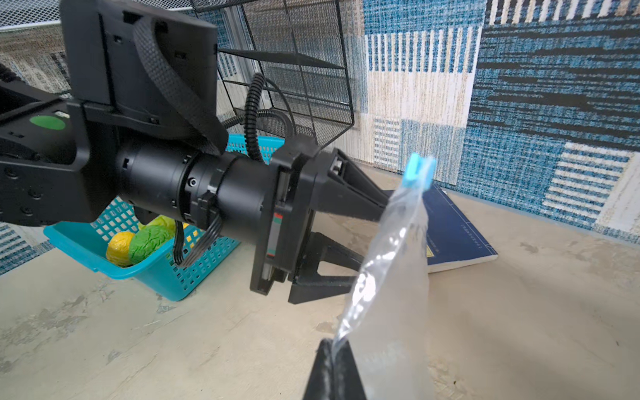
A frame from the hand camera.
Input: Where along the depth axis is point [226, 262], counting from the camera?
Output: ~44.1 cm.
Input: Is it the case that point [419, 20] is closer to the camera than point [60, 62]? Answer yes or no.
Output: Yes.
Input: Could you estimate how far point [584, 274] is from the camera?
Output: ~31.1 cm.
